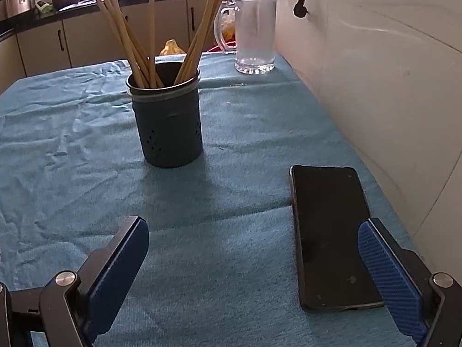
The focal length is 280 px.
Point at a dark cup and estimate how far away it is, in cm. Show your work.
Location: (166, 114)
Edge pixels: (135, 116), (199, 112)
Span in the image = √((199 - 135)² + (116 - 112)²) = 64 px
Physical span ≈ 6.9 cm
Distance = focal length × physical span / span in the image = 280 × 6.9 / 64 = 30.2 cm
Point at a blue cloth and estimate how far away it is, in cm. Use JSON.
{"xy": [210, 335], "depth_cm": 16.7}
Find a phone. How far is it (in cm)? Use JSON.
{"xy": [328, 199], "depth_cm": 26.8}
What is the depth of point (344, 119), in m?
0.605
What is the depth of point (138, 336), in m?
0.158
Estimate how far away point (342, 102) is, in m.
0.603
